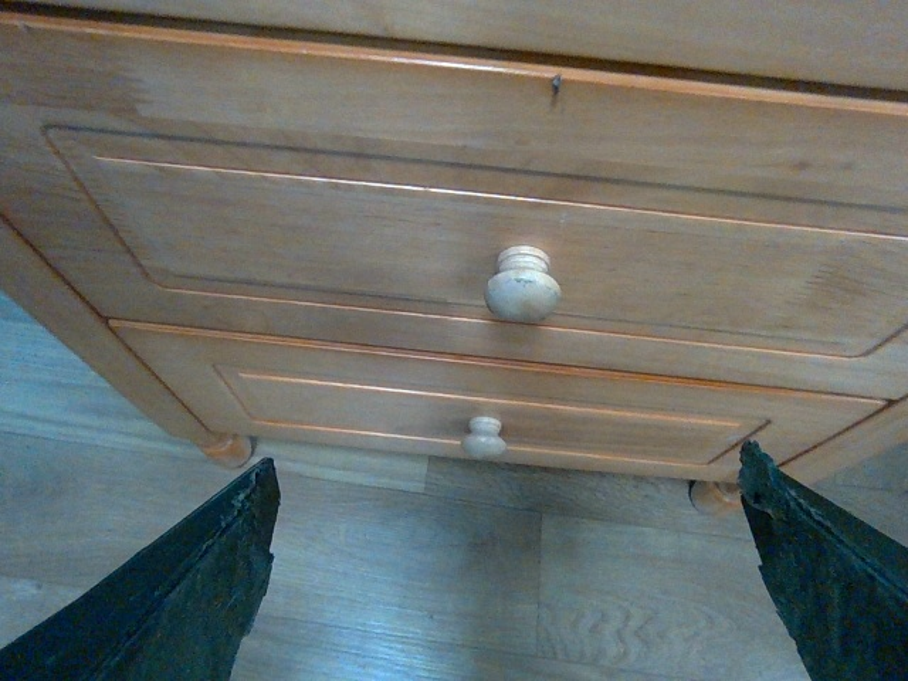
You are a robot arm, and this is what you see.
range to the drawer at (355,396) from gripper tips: 22 centimeters
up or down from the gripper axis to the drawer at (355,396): down
